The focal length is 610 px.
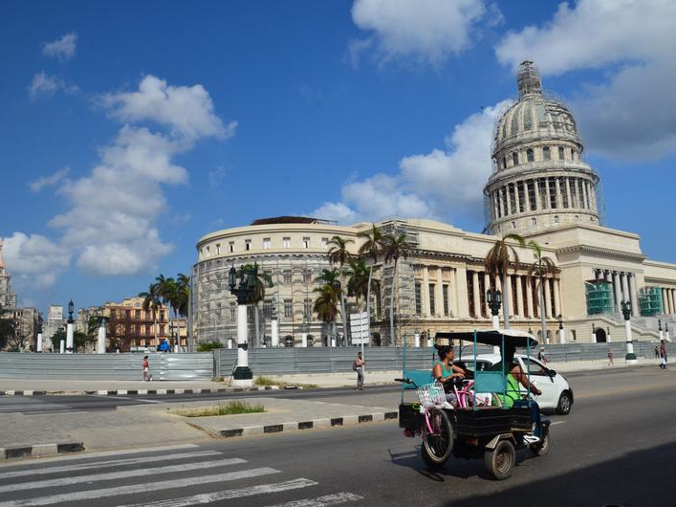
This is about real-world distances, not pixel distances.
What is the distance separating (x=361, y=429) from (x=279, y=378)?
2106cm

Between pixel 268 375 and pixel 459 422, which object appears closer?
pixel 459 422

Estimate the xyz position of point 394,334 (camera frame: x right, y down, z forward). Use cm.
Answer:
(632, 907, 6793)

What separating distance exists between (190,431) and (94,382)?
2171cm

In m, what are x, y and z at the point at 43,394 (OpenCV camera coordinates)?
(-11.90, 5.70, 24.49)

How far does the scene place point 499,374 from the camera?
806 centimetres

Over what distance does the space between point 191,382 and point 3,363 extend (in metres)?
11.2

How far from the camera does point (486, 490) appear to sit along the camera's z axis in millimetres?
7092

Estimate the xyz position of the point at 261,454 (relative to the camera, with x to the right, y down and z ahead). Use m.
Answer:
(-1.20, 3.15, 9.48)

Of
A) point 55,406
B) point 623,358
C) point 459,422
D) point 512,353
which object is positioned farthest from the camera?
point 623,358

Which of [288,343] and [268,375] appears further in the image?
[288,343]

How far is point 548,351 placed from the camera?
48.5 metres

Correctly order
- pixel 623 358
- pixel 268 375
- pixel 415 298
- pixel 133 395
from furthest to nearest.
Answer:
pixel 415 298 > pixel 623 358 > pixel 268 375 > pixel 133 395

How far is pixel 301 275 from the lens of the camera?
252ft

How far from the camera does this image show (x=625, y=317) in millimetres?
53854

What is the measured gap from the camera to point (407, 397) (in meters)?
19.9

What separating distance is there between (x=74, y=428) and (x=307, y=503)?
25.5 ft

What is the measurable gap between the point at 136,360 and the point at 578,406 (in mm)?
23683

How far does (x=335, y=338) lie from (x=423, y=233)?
1600 cm

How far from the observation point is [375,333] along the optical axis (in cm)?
7149

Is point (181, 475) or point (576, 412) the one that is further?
point (576, 412)

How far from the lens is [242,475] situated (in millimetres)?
7832

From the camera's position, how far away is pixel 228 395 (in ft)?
78.1
